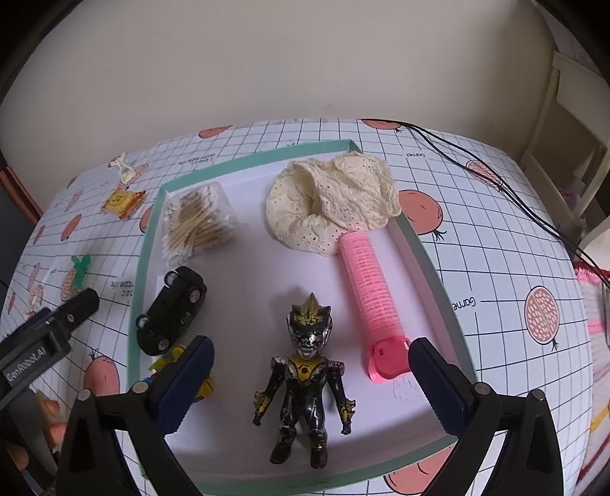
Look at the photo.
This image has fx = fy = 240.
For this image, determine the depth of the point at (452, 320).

13.3cm

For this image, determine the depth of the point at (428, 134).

30.1cm

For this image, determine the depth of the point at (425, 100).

31.1cm

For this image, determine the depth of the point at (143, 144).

42.1cm

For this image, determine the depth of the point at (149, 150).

35.9cm

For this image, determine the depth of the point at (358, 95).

33.6cm

